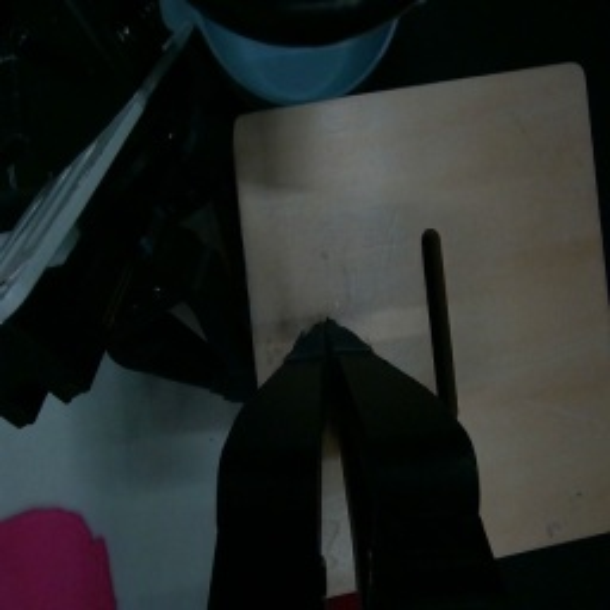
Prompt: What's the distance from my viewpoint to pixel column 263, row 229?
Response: Pixel column 263, row 229 sits 139 mm from the camera.

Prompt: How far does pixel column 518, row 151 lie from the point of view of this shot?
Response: The z-distance from the camera to pixel column 518, row 151 is 146 mm.

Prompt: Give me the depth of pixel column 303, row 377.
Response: From where the picture was taken, pixel column 303, row 377 is about 102 mm away.

